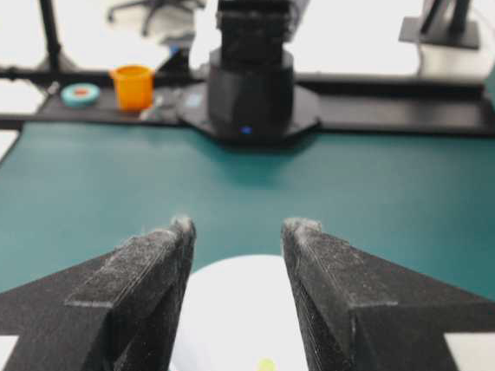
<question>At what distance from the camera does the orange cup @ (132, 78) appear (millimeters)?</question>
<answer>About 775 millimeters.</answer>
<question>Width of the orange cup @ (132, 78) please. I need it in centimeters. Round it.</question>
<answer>About 5 centimeters.</answer>
